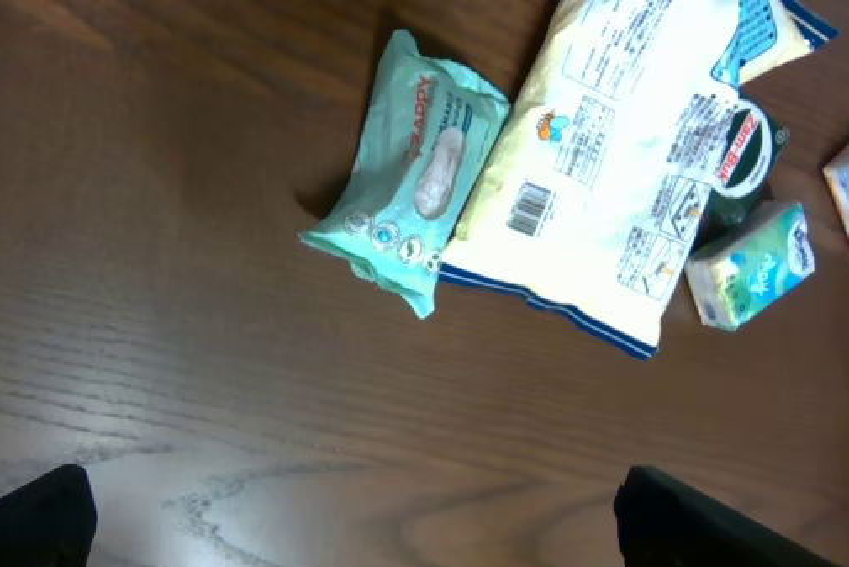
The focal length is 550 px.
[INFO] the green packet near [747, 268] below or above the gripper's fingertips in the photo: above
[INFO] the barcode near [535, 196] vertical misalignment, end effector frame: up: 0.2 cm
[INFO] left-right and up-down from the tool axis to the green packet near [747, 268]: right: 23.2 cm / down: 4.8 cm
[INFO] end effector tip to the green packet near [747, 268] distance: 32.6 cm
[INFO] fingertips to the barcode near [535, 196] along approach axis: 19.4 cm
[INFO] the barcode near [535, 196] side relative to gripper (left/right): right
